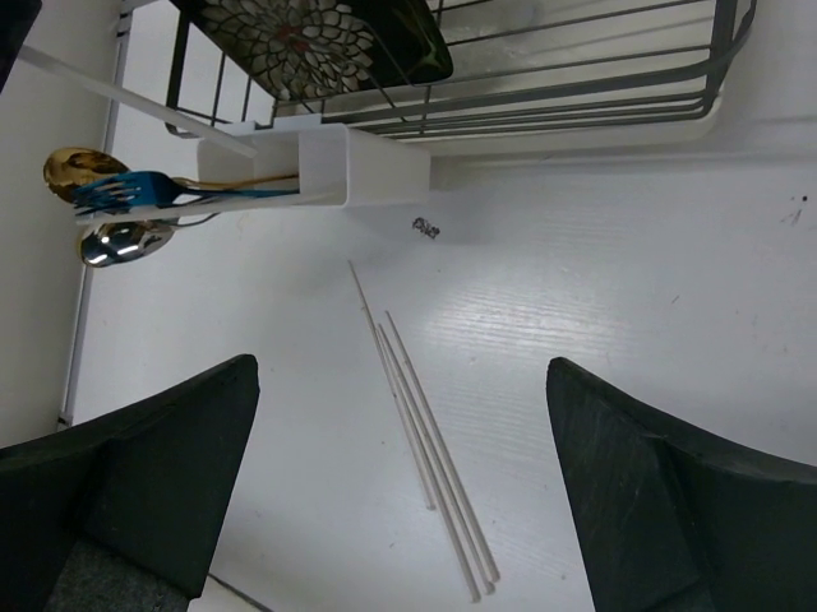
how far ahead along the gripper direction is the pale slender chopstick located at (487, 561)
1.3 centimetres.

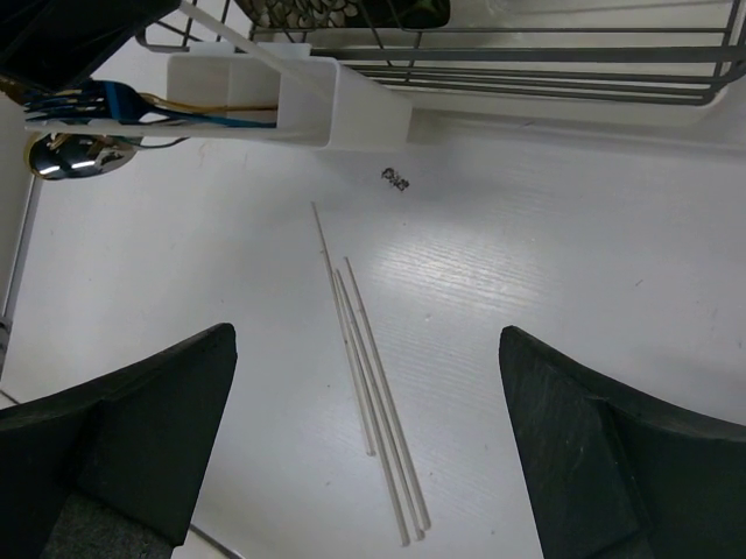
how far ahead along the gripper direction is the pale slender chopstick located at (402, 447)
1: 5.2 centimetres 2: 2.5 centimetres
1: 5.2 centimetres

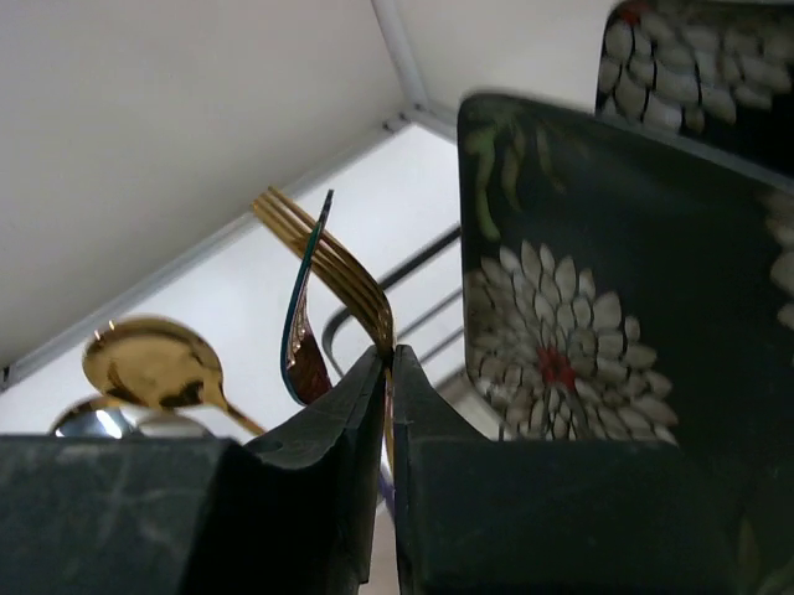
how far ahead along the gripper direction is the spoon located at (147, 362)
1.6 centimetres.

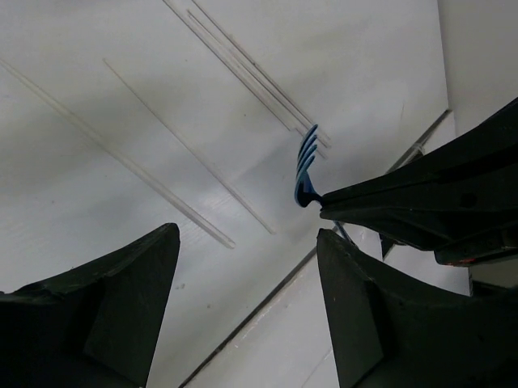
how far ahead along the gripper direction is the blue fork located at (306, 194)
3.2 centimetres.

